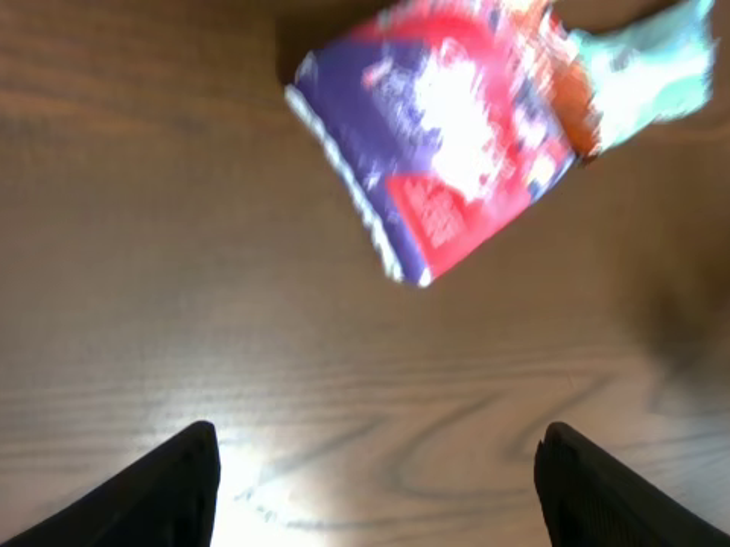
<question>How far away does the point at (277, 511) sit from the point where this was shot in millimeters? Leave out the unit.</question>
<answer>308</answer>
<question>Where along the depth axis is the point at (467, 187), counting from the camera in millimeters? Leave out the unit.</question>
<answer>263</answer>
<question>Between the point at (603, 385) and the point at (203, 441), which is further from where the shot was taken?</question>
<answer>point at (603, 385)</answer>
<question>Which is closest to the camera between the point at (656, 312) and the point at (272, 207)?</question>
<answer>point at (272, 207)</answer>
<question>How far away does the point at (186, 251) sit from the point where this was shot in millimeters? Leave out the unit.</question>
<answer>276</answer>
